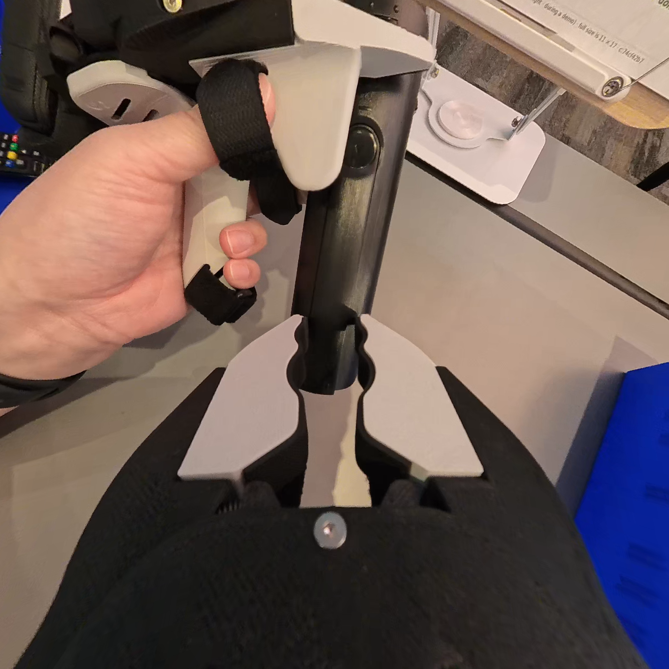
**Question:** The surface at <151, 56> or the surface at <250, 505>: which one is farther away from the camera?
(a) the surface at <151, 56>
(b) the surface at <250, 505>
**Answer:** (a)

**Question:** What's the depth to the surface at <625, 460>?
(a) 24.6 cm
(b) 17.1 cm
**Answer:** (a)

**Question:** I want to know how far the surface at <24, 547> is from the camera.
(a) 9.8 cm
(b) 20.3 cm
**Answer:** (b)

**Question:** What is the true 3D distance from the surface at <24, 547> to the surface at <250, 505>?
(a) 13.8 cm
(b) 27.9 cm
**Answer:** (b)

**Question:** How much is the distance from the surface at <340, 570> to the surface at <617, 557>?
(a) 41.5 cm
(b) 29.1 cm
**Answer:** (b)

